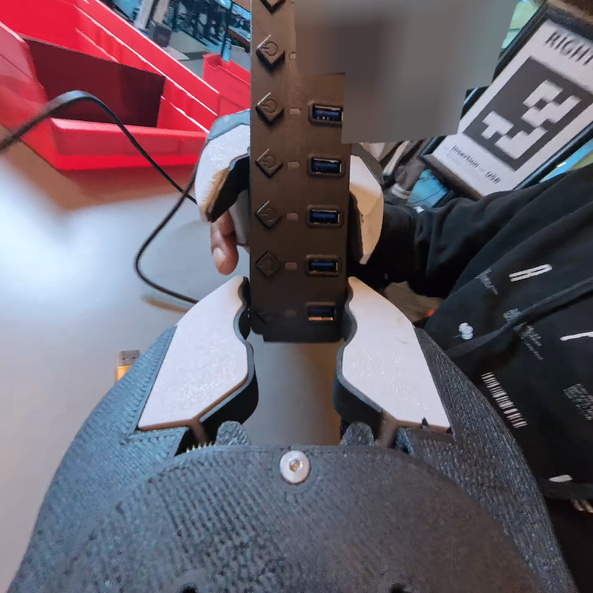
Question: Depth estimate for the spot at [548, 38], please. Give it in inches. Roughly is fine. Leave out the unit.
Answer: 19

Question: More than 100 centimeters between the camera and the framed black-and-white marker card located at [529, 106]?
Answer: No

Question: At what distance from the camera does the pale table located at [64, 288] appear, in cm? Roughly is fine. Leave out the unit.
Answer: 19

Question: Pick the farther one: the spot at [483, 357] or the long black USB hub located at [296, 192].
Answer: spot at [483, 357]

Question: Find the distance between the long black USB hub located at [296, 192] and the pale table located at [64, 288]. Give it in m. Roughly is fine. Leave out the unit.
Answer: 0.19

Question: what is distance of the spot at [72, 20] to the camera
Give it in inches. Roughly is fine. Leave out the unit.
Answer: 15

